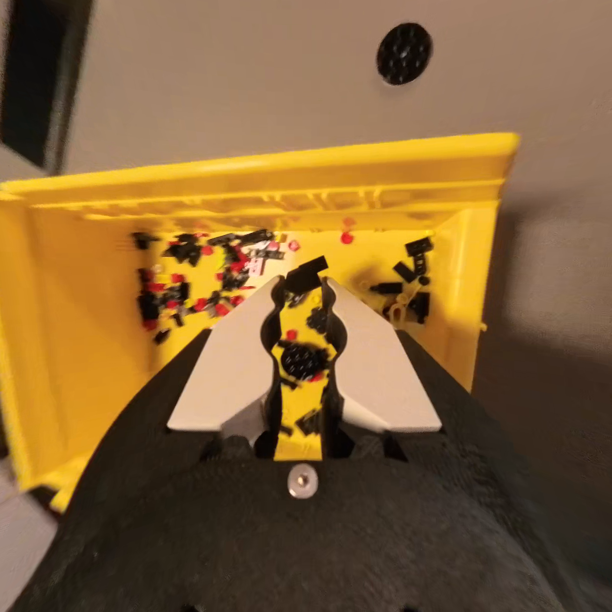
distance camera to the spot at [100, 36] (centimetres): 22.9
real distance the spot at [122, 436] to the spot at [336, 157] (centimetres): 10.2
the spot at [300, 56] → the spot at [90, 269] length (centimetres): 22.9
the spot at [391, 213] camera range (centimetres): 13.8
